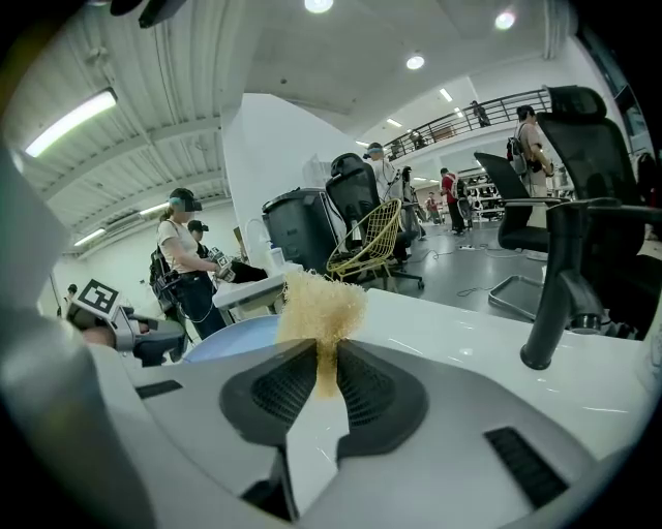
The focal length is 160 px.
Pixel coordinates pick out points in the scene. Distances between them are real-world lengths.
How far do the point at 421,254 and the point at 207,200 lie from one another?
4.802m

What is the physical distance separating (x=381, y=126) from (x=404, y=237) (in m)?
6.762

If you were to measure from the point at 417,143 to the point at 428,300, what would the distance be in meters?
5.510

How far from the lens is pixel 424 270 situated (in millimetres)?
1516

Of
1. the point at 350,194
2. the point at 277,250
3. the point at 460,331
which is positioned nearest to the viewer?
the point at 460,331

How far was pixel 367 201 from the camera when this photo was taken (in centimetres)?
103.0

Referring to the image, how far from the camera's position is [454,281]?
1126 millimetres

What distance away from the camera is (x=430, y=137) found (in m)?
3.541

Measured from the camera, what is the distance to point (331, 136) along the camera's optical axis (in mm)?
2607

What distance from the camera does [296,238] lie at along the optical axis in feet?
4.244

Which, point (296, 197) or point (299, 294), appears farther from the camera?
point (296, 197)

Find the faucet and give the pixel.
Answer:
(564, 289)

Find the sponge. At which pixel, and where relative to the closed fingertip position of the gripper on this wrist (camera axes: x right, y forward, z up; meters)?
(321,305), offset (0.001, 0.000, 0.023)

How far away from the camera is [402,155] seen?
14.219 ft

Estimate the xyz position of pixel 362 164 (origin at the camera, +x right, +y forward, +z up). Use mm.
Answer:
(211, 909, 636)

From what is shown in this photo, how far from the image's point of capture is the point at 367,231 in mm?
1069

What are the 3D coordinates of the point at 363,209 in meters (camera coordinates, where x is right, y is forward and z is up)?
(0.244, 1.094, 0.387)

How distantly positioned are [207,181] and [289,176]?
209.7cm

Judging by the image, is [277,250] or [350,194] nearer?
[277,250]
